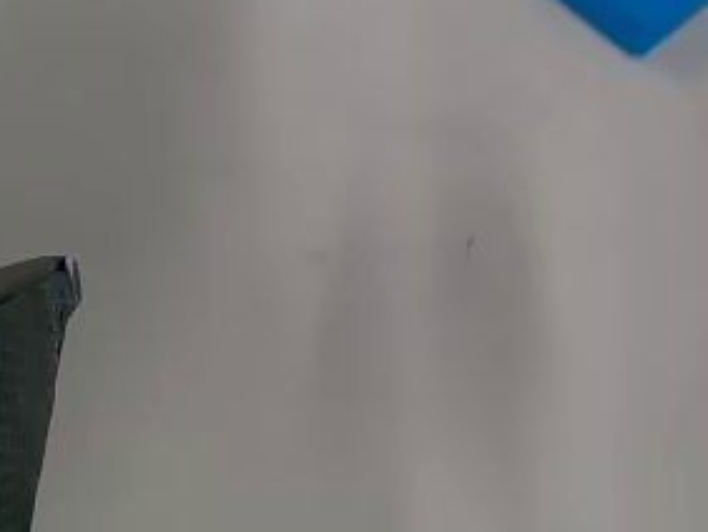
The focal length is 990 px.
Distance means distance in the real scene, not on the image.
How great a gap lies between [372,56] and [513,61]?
2.8 centimetres

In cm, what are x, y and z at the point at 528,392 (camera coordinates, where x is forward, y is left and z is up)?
(15.9, -2.8, -2.0)

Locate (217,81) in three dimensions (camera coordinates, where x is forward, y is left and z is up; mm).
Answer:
(183, 25, 34)

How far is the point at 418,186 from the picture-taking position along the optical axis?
177 mm

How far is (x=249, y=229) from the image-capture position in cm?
16.9

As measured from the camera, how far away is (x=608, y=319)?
16.7 centimetres

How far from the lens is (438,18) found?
19.7cm

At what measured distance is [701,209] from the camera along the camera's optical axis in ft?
0.59

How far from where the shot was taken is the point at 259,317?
160 millimetres

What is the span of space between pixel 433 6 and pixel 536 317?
0.07 meters

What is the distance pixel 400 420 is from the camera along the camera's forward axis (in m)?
0.15

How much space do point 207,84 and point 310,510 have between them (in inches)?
3.20

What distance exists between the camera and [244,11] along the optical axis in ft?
0.63

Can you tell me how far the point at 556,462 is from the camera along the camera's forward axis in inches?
6.03

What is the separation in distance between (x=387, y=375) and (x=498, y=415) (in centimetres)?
1.8

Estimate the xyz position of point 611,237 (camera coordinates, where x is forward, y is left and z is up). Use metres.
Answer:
(0.175, -0.046, 0.005)

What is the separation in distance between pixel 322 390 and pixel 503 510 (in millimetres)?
33

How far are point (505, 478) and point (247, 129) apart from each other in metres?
0.08
